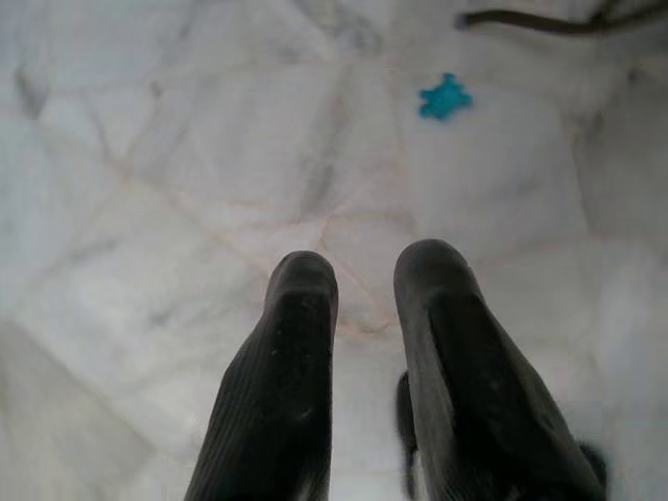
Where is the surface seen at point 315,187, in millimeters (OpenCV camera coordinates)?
(-35, -106, 723)

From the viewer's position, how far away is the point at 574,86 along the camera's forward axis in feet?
2.732

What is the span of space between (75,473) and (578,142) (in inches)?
41.53

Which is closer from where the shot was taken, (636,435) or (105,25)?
(636,435)

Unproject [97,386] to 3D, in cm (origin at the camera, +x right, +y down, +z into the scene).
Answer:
(-38.8, 22.3, 68.2)

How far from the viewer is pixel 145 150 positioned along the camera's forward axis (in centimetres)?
78.6

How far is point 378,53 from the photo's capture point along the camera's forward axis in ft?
2.588

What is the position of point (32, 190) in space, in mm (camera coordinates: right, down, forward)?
(-576, -112, 797)

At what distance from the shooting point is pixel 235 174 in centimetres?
74.4

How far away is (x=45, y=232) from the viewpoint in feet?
2.548

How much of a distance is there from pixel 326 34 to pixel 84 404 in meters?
0.775

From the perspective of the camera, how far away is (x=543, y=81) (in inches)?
32.53

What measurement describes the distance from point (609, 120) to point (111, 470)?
108.9cm

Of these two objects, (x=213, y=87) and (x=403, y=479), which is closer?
(x=403, y=479)

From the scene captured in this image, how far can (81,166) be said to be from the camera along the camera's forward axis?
2.615 ft

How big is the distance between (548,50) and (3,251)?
1115 millimetres

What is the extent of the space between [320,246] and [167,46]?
20.19 inches

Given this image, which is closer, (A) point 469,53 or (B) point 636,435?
(B) point 636,435

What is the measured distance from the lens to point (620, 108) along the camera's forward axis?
0.832m

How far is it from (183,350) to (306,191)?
0.330 metres

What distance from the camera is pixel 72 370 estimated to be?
27.22 inches
